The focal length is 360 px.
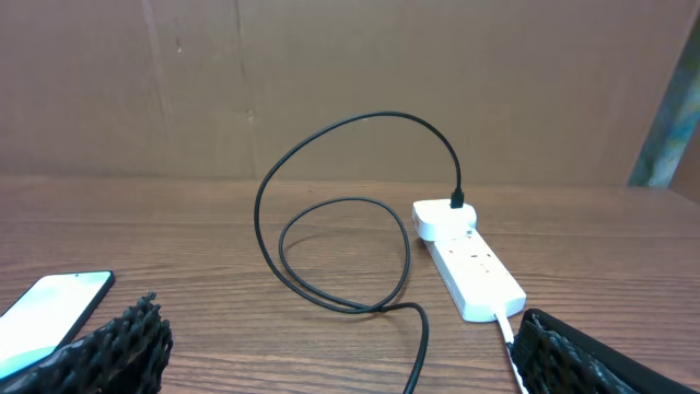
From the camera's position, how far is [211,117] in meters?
0.59

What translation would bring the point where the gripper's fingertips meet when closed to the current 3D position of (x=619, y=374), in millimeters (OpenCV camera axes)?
(48, -3, -33)

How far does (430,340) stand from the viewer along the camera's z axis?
1.034 ft

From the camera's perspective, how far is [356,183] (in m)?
0.62

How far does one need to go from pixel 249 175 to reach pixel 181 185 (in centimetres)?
11.7

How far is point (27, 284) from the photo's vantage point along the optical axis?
14.98 inches

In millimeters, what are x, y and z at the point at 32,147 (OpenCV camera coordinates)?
(-566, -87, 633)

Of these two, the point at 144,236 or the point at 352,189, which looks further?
the point at 352,189

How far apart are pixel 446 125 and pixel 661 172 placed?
0.38 meters

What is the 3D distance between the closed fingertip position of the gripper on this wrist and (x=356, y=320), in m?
0.26

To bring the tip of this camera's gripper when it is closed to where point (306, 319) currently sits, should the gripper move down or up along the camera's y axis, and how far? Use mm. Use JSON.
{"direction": "down", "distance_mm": 83}

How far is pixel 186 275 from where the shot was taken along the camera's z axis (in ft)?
1.29

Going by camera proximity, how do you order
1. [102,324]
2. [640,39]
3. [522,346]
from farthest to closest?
[640,39], [102,324], [522,346]

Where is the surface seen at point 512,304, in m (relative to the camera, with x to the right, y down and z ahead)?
(0.154, 0.101, 0.328)

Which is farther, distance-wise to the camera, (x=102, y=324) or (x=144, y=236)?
(x=144, y=236)

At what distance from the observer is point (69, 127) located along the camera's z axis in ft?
2.01

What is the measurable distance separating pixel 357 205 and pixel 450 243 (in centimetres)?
18.0

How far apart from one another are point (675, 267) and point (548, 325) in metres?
0.47

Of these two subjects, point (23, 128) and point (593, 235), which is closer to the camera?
point (593, 235)

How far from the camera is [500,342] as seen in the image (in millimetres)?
313

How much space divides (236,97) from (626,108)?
626mm

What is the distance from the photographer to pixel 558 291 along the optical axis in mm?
372

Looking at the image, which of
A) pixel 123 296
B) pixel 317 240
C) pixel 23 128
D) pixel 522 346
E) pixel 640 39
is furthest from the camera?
pixel 23 128

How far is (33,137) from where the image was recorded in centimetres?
62.5

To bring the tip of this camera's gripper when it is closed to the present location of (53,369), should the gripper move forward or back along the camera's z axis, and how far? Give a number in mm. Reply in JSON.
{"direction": "back", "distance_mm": 34}

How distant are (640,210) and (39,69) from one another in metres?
0.97

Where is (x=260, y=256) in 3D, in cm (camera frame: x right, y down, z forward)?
(-10.3, 7.3, 42.7)
